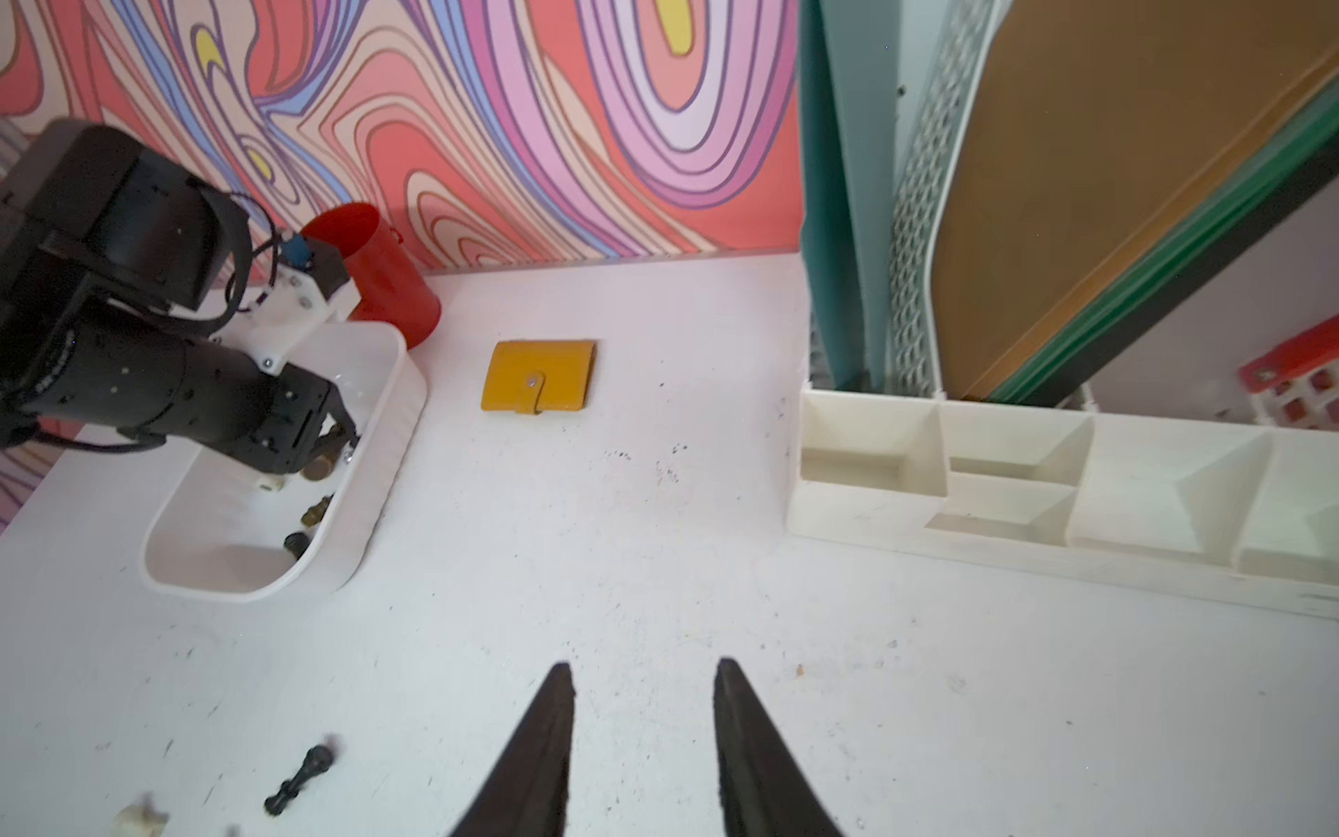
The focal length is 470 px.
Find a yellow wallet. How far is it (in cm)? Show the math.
Position in the image: (537, 379)
Opposite edges: (487, 377), (589, 377)
Apparent size = 589 - 487 = 102 px
Actual size ≈ 10.5 cm
Distance = focal length · actual size / apparent size = 470 · 10.5 / 102 = 48.4 cm
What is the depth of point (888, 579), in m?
0.334
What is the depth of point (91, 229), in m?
0.206
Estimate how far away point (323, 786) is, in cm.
32.3
